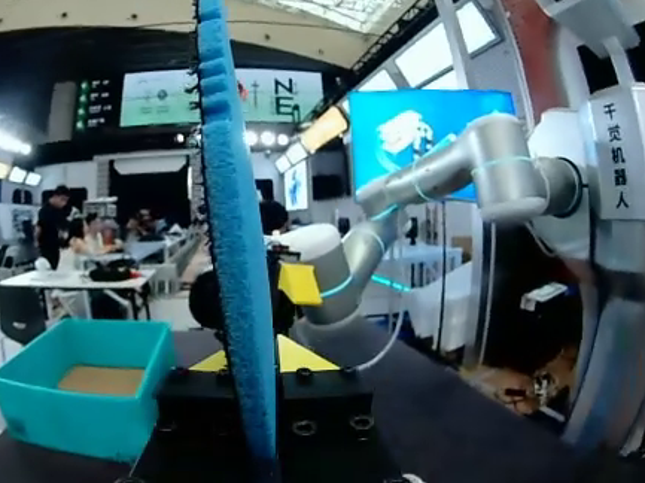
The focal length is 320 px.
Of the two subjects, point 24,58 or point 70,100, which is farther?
point 70,100

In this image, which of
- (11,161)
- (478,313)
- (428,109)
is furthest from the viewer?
(11,161)

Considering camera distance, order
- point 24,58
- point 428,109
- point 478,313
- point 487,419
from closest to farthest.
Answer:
point 487,419
point 428,109
point 478,313
point 24,58

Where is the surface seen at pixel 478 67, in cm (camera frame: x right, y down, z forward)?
(161.0, -161.5, 247.3)

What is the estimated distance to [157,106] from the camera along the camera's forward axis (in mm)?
5103

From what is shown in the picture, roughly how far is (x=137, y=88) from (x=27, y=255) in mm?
3855

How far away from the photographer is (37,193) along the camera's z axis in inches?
171.24

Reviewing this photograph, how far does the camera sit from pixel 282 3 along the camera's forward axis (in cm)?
423.3

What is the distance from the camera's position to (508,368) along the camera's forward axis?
1894 mm

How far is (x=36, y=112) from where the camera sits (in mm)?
4045

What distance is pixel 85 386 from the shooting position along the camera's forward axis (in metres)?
0.523

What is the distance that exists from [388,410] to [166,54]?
6368mm

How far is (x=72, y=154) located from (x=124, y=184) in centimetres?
140.2

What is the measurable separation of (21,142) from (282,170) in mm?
5730

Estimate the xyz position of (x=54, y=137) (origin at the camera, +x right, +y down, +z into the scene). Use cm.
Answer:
(-532.8, -203.1, 437.8)

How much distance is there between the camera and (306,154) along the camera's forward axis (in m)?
5.921

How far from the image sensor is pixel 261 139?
227.93 inches

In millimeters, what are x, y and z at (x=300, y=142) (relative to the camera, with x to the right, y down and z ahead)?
(-405, -1917, 5904)

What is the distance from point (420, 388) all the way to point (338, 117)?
5.761 metres

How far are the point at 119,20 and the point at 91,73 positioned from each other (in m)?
1.578

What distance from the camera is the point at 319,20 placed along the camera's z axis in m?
4.597

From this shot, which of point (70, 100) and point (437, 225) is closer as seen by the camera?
point (437, 225)

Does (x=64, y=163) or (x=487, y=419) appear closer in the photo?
(x=487, y=419)
